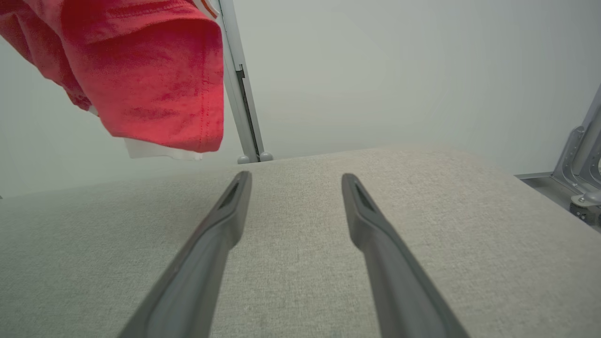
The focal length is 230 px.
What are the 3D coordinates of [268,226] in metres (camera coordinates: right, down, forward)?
(-0.034, 0.068, 0.257)

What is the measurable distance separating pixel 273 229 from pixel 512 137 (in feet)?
2.76

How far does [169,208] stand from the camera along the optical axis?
12.27 inches

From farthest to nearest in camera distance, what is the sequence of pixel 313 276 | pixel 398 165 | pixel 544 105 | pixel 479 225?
pixel 544 105 > pixel 398 165 > pixel 479 225 > pixel 313 276

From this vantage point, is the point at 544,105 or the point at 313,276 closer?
the point at 313,276

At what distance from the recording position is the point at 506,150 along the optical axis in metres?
0.72

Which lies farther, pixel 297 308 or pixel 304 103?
pixel 304 103

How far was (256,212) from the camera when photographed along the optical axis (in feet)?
0.92

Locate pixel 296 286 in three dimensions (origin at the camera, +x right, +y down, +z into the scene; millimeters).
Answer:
(-3, 102, 193)

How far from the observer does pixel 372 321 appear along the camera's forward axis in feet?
0.54

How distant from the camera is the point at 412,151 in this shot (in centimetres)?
38.1

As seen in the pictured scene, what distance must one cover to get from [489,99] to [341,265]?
0.72 meters

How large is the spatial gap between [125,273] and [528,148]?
105.7 cm

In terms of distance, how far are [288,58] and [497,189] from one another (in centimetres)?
51.1

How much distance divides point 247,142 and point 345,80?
1.096 feet

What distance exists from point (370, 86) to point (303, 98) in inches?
7.26

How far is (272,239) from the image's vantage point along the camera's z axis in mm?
240

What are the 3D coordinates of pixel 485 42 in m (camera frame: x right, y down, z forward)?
(0.472, -0.315, 0.559)

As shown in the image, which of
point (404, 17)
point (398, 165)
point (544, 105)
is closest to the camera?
point (398, 165)

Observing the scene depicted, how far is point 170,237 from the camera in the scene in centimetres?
25.9

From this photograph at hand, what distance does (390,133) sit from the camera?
688 millimetres

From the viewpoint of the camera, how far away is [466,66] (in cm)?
59.0

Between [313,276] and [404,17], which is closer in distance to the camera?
[313,276]
